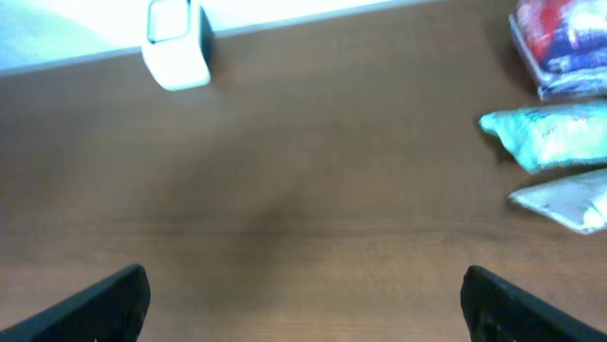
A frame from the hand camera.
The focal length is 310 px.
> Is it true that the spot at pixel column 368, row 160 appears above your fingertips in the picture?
Yes.
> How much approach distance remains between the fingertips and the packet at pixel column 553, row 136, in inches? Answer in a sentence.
Measured along the approach axis, the fingertips are short of the packet at pixel column 553, row 136 by 7.9 inches.
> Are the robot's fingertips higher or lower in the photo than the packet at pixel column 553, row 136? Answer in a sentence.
In the photo, the robot's fingertips appear lower than the packet at pixel column 553, row 136.
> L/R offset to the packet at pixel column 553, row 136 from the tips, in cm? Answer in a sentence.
The off-center distance of the packet at pixel column 553, row 136 from the gripper centerline is 23.3 centimeters to the right.
